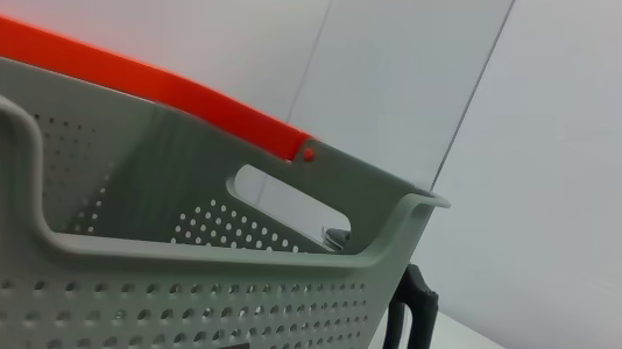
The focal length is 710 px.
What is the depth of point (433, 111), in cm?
89.2
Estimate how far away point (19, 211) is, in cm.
19.3
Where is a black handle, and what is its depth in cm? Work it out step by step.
Pixel: (414, 294)
Edge pixels: (386, 327), (431, 337)
Apparent size = sqrt((431 - 386)^2 + (337 - 327)^2) = 46 px
Actual size: about 4.0 cm
Distance from the camera = focal length * actual size / apparent size = 710 * 4.0 / 46 = 61.7 cm
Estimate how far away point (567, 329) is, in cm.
91.8
